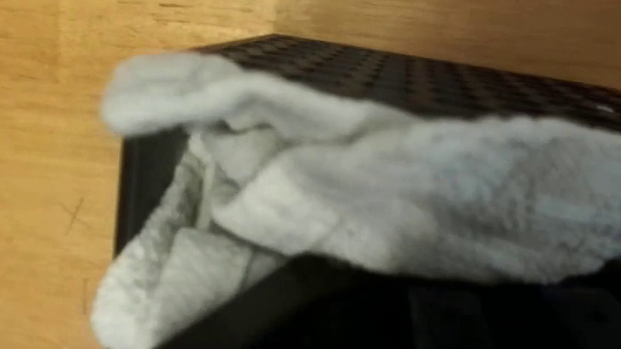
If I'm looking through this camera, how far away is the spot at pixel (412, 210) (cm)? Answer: Somewhere near 10.9cm.
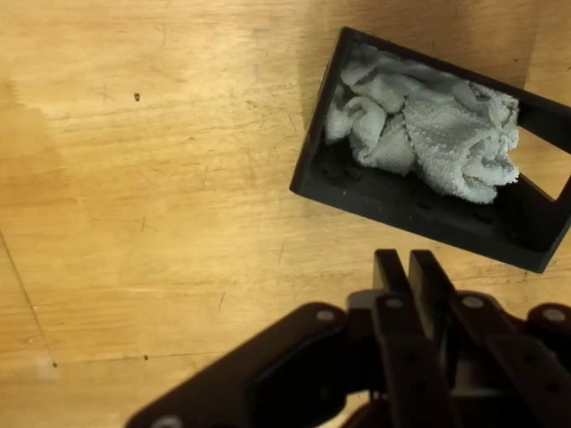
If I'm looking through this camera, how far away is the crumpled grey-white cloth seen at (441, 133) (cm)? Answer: Somewhere near 26.2cm.
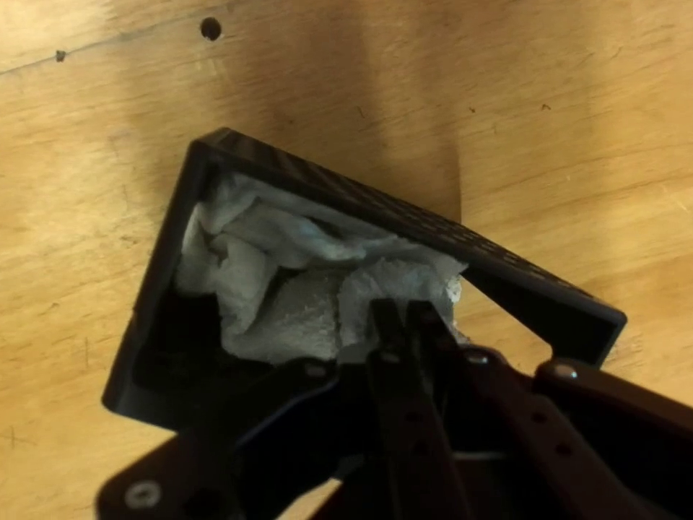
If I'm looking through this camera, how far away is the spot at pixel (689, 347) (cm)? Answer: Somewhere near 33.5cm.
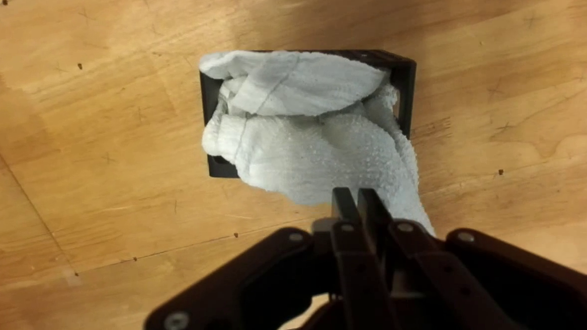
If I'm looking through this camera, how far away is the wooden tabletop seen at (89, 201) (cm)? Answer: Somewhere near 42.5cm.
